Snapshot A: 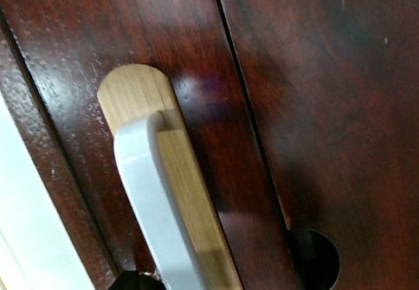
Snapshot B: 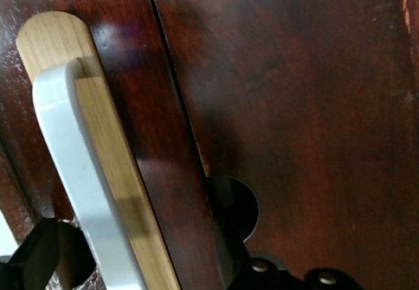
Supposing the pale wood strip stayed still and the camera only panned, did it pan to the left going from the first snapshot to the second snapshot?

No

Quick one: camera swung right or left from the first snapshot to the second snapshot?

Right

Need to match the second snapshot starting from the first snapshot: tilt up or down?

Down

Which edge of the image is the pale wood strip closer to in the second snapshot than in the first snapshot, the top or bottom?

Top

